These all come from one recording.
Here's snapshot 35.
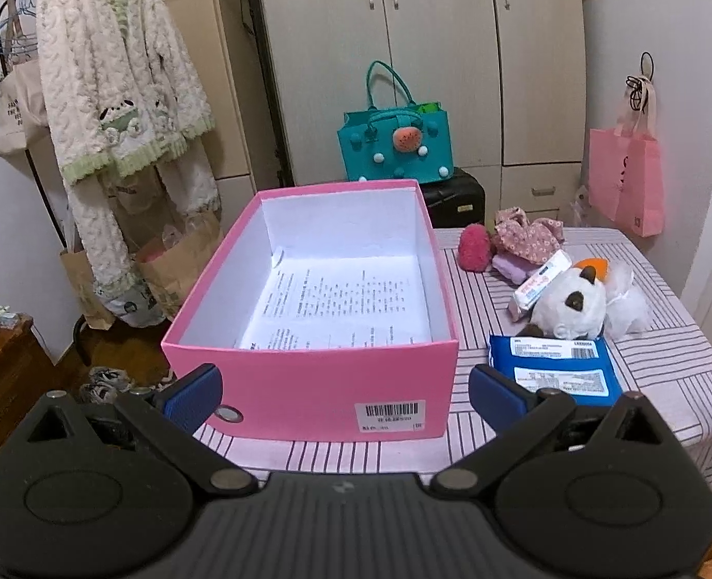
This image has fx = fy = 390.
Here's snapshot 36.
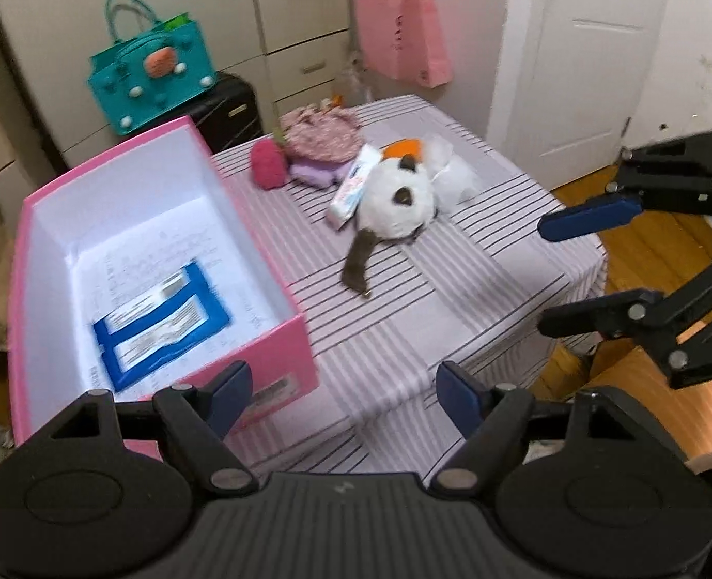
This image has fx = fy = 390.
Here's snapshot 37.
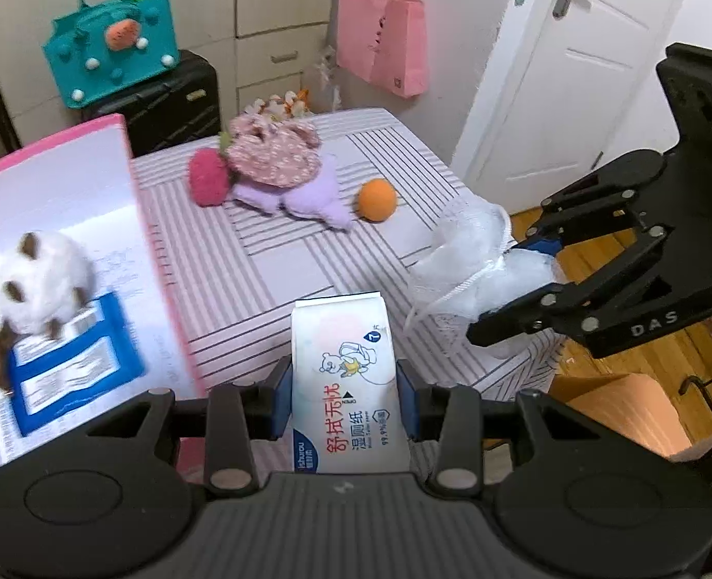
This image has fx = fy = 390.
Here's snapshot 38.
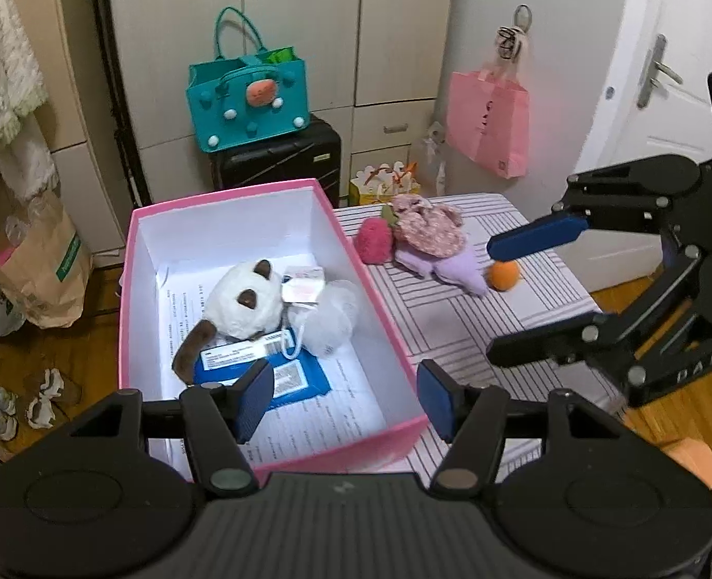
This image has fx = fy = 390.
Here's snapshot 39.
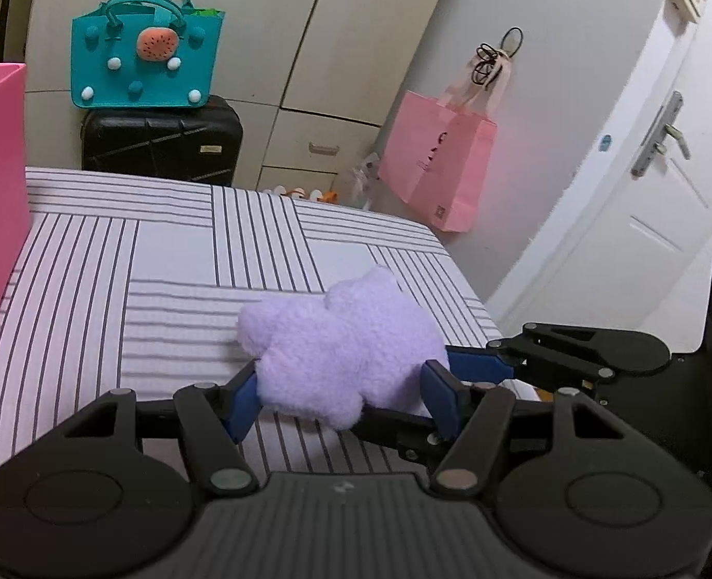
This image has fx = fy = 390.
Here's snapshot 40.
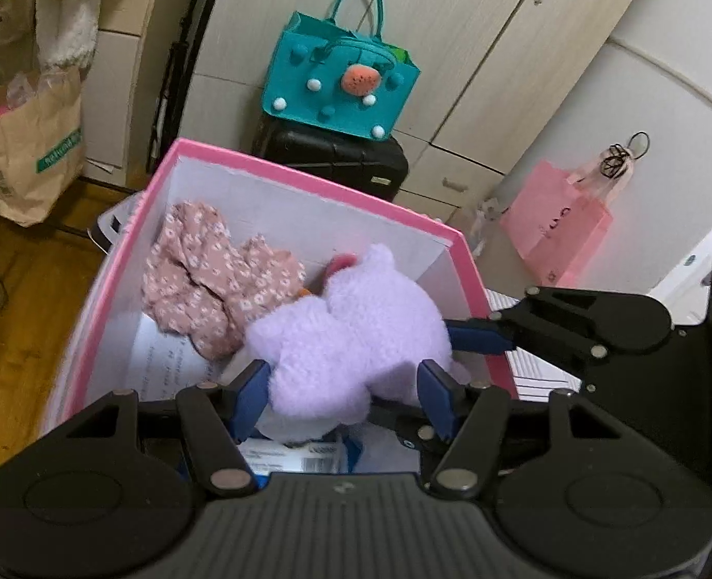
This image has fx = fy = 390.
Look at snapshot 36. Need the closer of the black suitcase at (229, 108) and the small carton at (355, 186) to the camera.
small carton

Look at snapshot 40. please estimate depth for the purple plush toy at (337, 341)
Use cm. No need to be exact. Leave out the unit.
16

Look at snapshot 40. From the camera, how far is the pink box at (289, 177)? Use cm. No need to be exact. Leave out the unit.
22

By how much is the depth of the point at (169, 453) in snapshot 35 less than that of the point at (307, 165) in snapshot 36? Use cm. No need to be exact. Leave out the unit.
34

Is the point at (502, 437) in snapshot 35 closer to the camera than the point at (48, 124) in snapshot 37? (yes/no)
Yes

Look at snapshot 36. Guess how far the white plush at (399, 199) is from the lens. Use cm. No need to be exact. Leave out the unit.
33

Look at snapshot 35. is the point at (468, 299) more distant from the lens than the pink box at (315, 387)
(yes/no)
Yes

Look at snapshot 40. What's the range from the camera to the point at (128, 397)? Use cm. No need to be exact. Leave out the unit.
9

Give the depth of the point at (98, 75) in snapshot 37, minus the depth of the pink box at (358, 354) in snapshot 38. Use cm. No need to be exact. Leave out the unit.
23

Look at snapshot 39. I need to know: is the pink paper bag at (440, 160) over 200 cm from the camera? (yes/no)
No

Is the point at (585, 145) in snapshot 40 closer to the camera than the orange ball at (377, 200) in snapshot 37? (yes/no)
No

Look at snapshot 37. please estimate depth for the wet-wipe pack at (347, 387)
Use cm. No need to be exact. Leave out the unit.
15

